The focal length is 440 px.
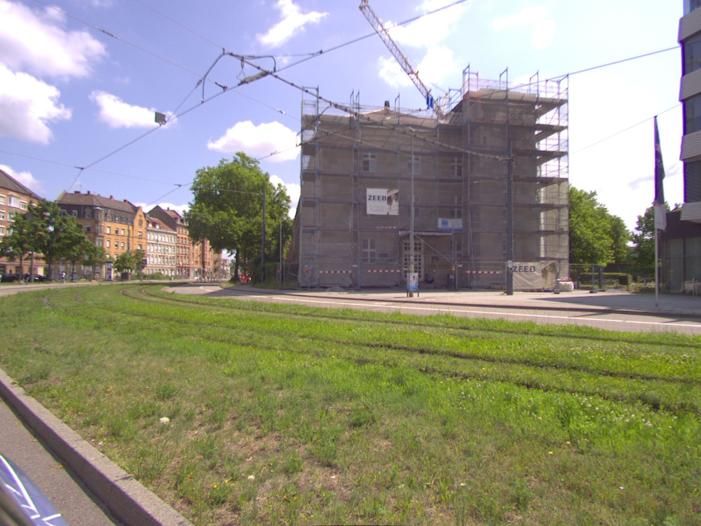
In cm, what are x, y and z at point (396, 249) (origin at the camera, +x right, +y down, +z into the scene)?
(359, -104, 3391)

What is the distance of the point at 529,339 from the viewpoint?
28.4 feet

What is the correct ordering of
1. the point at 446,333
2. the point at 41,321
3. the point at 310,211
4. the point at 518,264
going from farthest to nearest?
the point at 310,211 > the point at 518,264 > the point at 41,321 > the point at 446,333

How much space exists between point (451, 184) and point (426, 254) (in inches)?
230

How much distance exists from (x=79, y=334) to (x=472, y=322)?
30.8 ft

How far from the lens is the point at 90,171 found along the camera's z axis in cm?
1840

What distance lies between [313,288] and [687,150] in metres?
26.1

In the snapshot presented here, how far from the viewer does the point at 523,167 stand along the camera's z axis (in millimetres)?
34482

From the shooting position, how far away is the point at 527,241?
112 ft

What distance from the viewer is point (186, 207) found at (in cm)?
5316

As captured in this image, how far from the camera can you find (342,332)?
972 centimetres

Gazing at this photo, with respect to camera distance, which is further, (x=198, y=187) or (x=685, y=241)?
(x=198, y=187)

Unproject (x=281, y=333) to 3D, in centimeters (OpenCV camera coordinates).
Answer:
(-160, 158, 1015)

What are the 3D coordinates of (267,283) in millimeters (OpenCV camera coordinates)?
(-7423, 1820, 39443)

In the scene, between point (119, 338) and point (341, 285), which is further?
point (341, 285)

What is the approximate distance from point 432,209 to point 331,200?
26.8 ft

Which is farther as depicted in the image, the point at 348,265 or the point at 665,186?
the point at 348,265

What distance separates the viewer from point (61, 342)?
342 inches

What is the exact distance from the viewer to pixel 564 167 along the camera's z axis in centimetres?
3335

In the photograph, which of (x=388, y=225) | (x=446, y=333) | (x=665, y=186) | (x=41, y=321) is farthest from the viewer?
(x=388, y=225)

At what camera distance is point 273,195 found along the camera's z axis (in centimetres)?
6152

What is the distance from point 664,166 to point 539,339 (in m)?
11.4

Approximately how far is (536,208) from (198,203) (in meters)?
40.6
